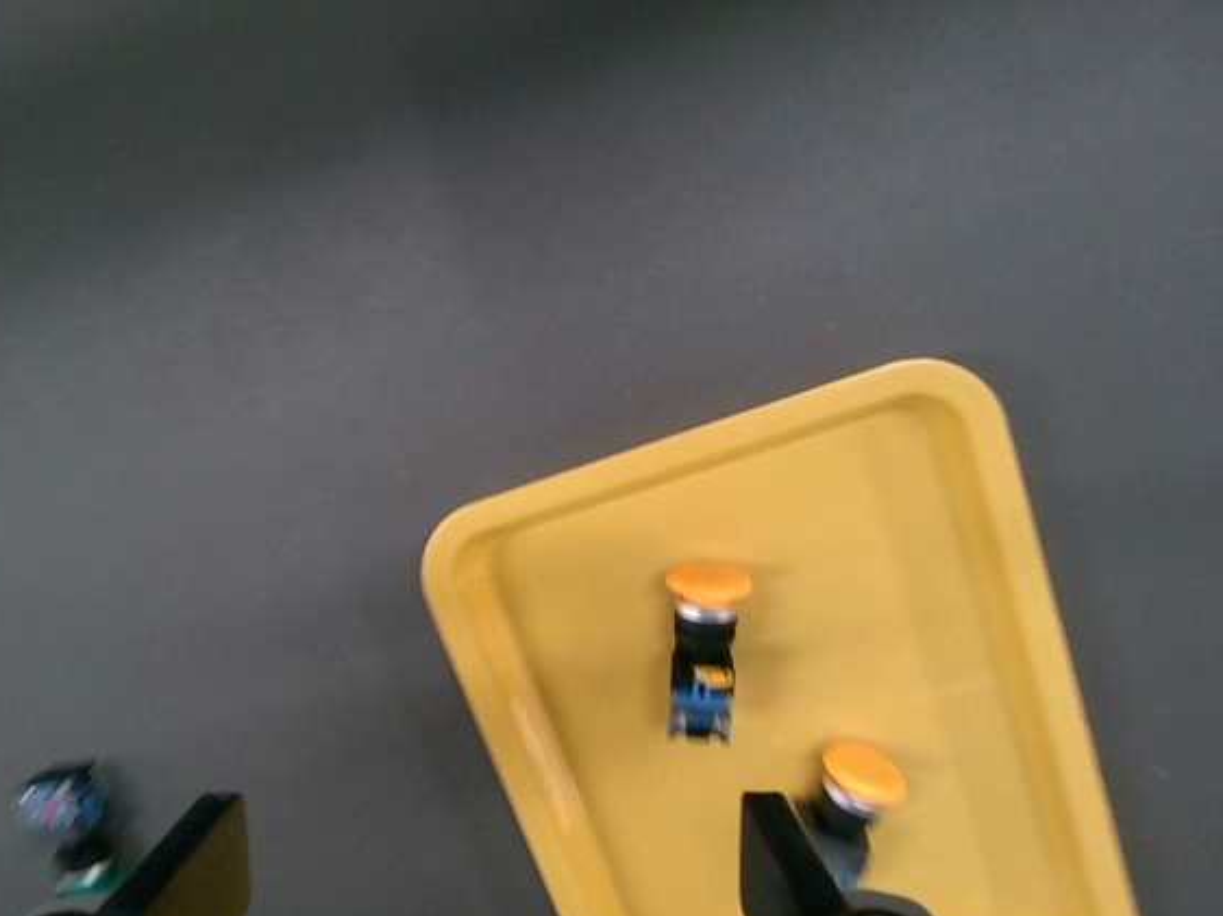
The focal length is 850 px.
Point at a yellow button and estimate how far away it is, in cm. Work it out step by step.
Pixel: (712, 586)
Opposite edges: (666, 585), (751, 585)
Apparent span = 751 - 666 = 85 px
Real span ~ 3.9 cm
Depth = focal length * real span / apparent span = 850 * 3.9 / 85 = 39.0 cm
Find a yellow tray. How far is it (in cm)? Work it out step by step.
Pixel: (902, 629)
Opposite edges: (511, 800), (1066, 650)
Apparent span = sqrt((1066 - 511)**2 + (800 - 650)**2) = 575 px
Real span ~ 26.5 cm
Depth = focal length * real span / apparent span = 850 * 26.5 / 575 = 39.2 cm
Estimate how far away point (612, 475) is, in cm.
37.6
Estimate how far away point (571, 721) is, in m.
0.441
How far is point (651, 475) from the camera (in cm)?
37.5
